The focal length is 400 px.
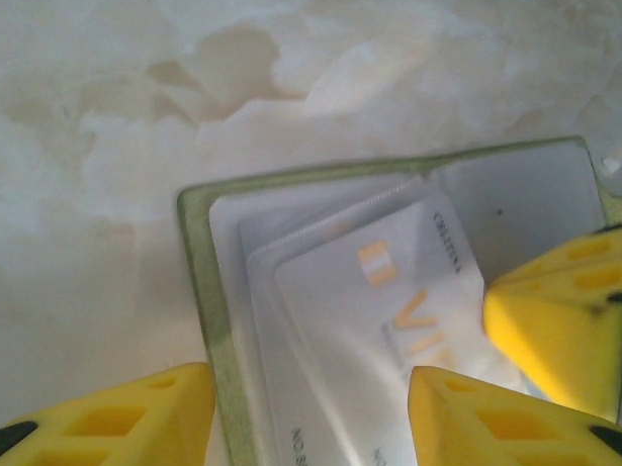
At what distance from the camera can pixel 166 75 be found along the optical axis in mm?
112

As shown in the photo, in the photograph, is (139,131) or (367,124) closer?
(139,131)

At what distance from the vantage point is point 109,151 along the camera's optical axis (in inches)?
4.13

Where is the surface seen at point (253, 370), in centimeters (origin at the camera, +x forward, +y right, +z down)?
(10.9, -1.6, 3.8)

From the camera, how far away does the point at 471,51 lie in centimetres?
15.0

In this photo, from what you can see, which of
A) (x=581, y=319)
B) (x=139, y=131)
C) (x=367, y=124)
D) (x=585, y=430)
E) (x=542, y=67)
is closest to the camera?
(x=585, y=430)

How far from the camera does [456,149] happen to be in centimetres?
14.2

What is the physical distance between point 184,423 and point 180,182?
2.47 inches

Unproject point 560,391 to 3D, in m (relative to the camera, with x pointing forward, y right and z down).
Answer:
(0.093, 0.059, 0.038)

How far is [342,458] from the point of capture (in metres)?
0.106

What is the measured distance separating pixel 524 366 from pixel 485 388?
0.115 ft

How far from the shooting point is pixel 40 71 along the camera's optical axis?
102mm

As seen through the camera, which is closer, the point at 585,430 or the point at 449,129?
the point at 585,430

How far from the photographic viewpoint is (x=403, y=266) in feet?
0.380

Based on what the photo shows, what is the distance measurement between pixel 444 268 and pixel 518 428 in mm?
54

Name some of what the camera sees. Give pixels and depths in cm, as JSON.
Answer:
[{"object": "card holder", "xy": [527, 196], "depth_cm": 14.7}, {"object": "white card", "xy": [375, 297], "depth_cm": 11.2}]

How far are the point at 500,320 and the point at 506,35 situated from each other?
11.5 centimetres

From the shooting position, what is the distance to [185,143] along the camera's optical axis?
0.366 ft
